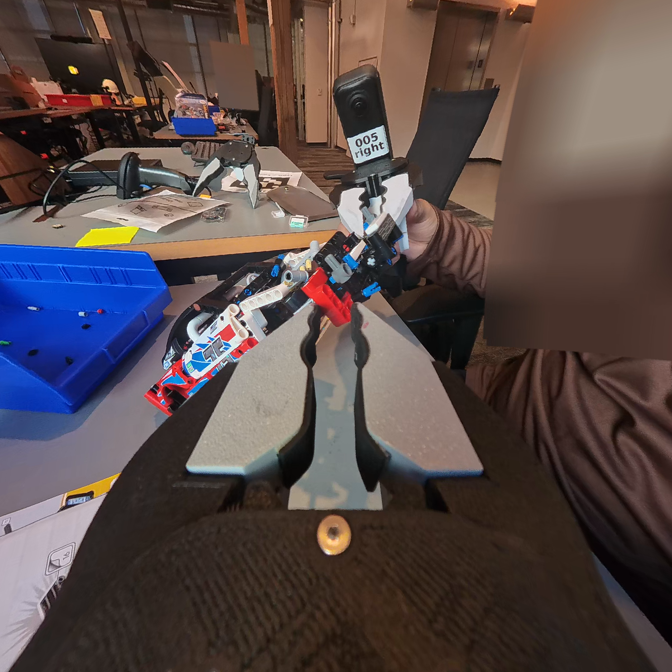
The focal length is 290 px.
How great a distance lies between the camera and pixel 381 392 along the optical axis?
3.27 inches

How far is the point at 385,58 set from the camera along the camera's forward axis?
4520 millimetres

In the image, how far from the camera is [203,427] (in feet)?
0.240

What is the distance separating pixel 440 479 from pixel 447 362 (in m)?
0.845

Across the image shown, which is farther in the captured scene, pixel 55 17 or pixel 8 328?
pixel 55 17

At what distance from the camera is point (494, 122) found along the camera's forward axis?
4940 mm

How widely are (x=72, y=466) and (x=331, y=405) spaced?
25.2cm

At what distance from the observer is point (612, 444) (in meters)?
0.262

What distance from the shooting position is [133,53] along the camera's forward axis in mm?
2238

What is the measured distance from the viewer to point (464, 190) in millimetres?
4047

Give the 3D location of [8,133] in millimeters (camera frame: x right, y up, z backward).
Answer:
(-2771, 1712, -2438)

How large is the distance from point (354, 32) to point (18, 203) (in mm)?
6676

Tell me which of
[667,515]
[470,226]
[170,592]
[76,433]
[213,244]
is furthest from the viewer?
[213,244]

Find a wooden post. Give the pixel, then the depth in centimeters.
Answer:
[281,71], 290.6 centimeters

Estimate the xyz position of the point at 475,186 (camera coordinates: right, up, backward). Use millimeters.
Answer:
(2074, 2219, -4254)

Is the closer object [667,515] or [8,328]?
[667,515]

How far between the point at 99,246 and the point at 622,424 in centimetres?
71.2

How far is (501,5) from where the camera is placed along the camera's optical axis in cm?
420.7
